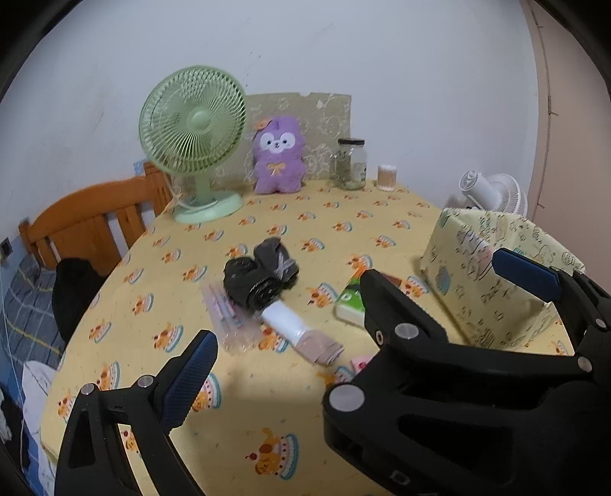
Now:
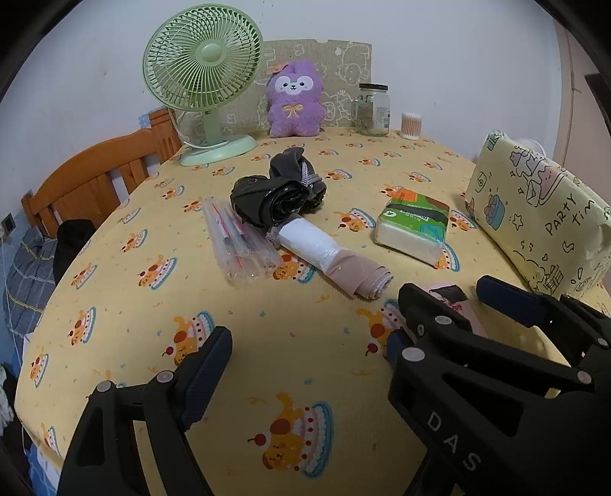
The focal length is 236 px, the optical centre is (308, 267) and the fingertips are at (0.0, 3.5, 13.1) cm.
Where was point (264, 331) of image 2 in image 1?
[252, 388]
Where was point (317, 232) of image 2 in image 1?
[290, 315]
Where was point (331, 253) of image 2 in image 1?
[299, 333]
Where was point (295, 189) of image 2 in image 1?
[273, 283]
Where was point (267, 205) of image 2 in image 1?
[252, 297]
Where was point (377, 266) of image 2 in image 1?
[332, 342]
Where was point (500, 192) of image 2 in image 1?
[447, 265]
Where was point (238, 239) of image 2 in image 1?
[231, 320]
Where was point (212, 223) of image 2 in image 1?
[210, 303]
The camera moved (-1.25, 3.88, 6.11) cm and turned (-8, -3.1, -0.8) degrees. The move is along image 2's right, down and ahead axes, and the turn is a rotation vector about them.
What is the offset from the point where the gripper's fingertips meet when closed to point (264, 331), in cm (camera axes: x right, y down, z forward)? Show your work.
Match in image 1: (252, 388)
Lens distortion: too large to triangulate
Estimated depth ≈ 13.0 cm
Right of the camera ≈ -2.5 cm
Down from the camera ≈ 3.7 cm
From the fingertips = (right, down, depth) - fingertips = (-2.5, 3.7, 13.0) - (0.0, 3.5, 13.1) = (-2.5, 0.2, -0.1) cm
Would the fingertips close on that exact spot? maybe
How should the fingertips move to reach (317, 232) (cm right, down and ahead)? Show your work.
Match in image 1: (290, 315)
Lens distortion: small
Corrected for the turn = (290, 315) rotated by (8, 3.1, 0.8) degrees = (303, 281)
Shift in y = 281 - 232 = 49 px
Pixels from centre = 281 - 267 = 14 px
Depth = (focal length · move down - pixels from centre · move ahead) / shift = (236 · 3.88 - 14 · 6.11) / 49 = (915.68 - 85.54) / 49 = 830.14 / 49 = 16.9 cm
Right of the camera = (x - centre x) · depth / focal length = (317 - 308) · 16.9 / 236 = 0.6 cm
Down from the camera = (y - centre y) · depth / focal length = (232 - 267) · 16.9 / 236 = -2.5 cm
From the fingertips = (right, down, depth) - fingertips = (0.6, -2.5, 16.9) - (0.0, 3.5, 13.1) = (0.6, -6.0, 3.8) cm
Would the fingertips close on that exact spot? no
